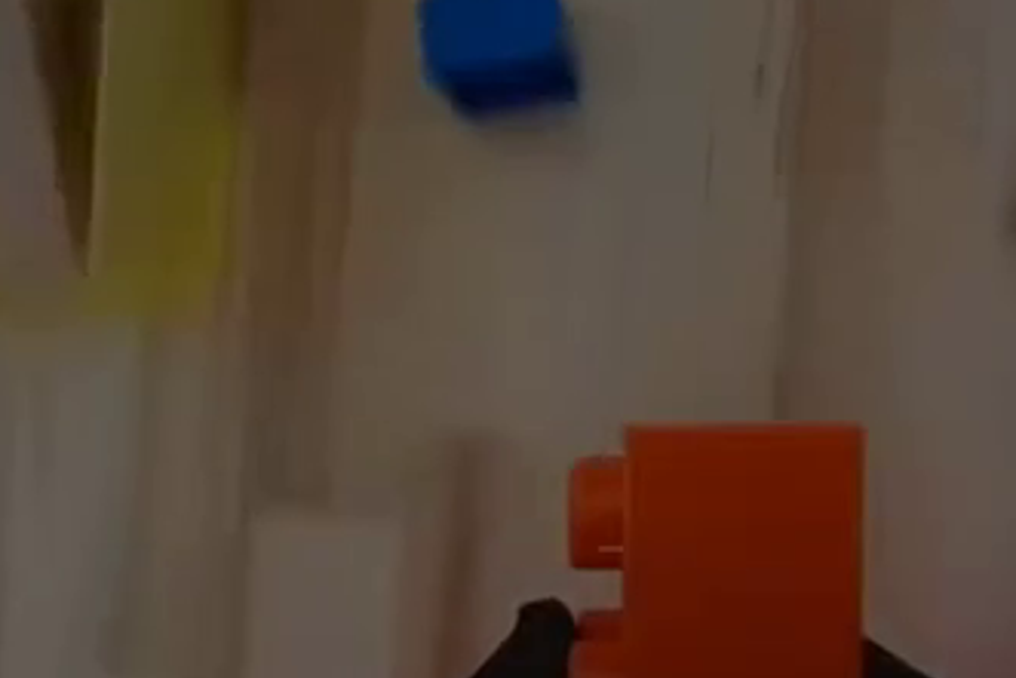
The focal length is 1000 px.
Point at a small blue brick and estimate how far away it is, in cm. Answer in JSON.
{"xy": [498, 29], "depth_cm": 21.9}
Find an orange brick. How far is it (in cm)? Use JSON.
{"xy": [738, 667], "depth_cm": 7.9}
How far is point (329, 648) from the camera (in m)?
0.267
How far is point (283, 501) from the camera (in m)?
0.265
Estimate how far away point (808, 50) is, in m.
0.244
